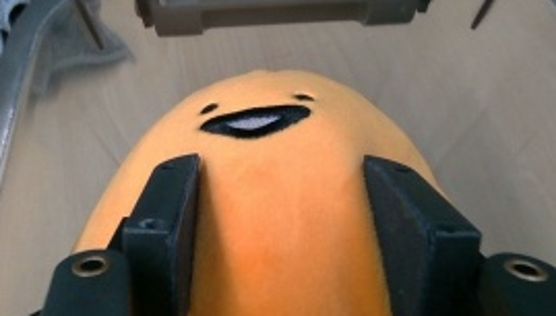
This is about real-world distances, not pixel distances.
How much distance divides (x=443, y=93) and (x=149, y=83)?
0.177 metres

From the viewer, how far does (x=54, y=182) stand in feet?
0.786

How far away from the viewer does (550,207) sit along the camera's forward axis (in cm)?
24.6

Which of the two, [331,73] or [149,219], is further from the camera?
[331,73]

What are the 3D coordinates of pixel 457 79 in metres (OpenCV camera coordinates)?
(0.107, -0.047, 0.281)

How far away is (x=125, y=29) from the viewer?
5.80 inches

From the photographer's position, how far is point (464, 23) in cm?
16.1

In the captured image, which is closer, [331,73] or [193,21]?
[193,21]

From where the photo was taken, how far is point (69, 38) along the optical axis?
0.442ft

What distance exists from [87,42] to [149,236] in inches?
3.83

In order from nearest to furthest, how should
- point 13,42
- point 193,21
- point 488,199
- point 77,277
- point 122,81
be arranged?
point 77,277
point 13,42
point 193,21
point 488,199
point 122,81

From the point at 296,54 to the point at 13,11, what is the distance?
0.170 m

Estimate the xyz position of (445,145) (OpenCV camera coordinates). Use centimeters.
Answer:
(9.2, -0.7, 26.0)

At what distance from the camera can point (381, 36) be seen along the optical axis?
295 millimetres

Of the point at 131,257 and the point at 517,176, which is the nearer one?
the point at 131,257

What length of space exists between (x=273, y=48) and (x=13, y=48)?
185 mm

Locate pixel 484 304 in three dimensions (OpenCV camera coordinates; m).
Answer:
(0.030, 0.022, 0.069)

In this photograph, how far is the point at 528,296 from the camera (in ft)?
0.213

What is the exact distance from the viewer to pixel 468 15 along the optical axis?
0.159 m

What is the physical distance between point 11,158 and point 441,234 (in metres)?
0.101

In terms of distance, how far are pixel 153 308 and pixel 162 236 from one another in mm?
13

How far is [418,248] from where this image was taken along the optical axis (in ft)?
0.252

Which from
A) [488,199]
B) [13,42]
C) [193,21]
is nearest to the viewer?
[13,42]
